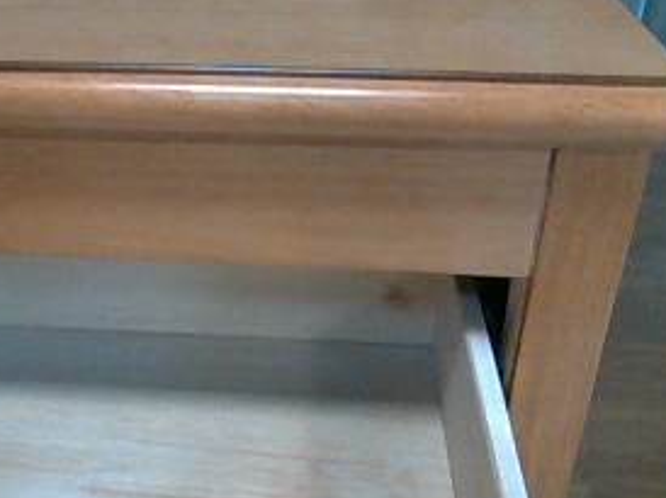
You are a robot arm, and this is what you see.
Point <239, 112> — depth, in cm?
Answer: The camera is 37.6 centimetres from point <239, 112>.
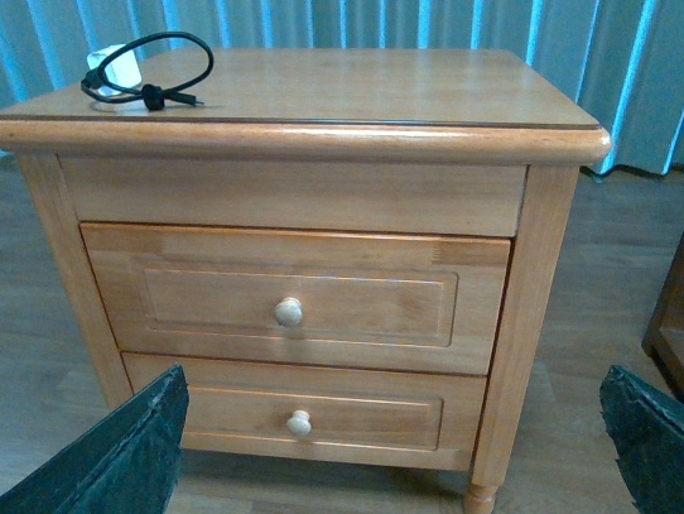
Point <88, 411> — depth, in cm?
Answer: The camera is 77.1 centimetres from point <88, 411>.
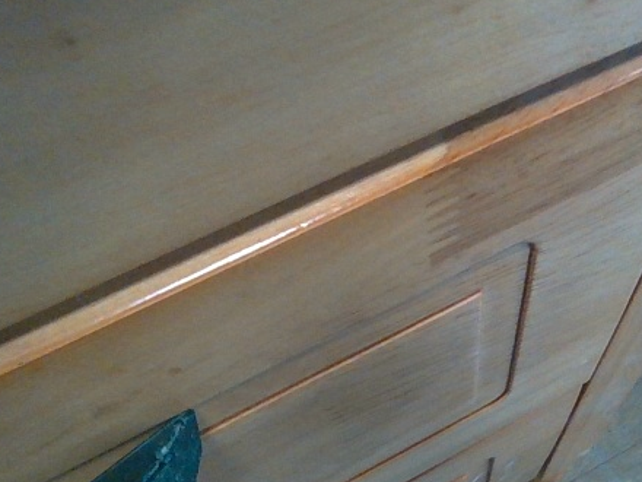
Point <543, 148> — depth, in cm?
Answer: The camera is 8.8 centimetres from point <543, 148>.
